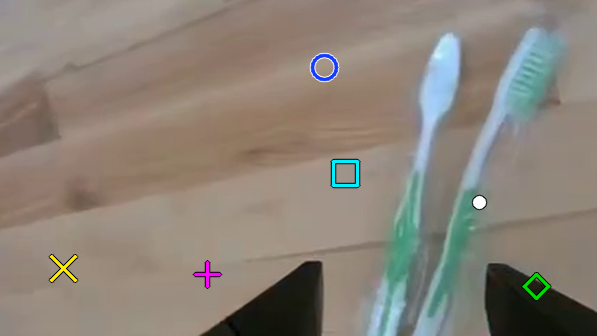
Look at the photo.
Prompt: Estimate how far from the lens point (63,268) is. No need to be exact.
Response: approx. 32cm

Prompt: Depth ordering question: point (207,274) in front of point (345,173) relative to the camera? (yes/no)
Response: no

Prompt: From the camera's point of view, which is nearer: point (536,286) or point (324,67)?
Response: point (536,286)

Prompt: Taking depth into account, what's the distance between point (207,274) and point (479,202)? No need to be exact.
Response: approx. 15cm

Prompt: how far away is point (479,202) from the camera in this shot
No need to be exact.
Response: approx. 19cm

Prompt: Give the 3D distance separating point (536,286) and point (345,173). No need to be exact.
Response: approx. 14cm

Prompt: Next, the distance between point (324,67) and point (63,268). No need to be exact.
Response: approx. 22cm

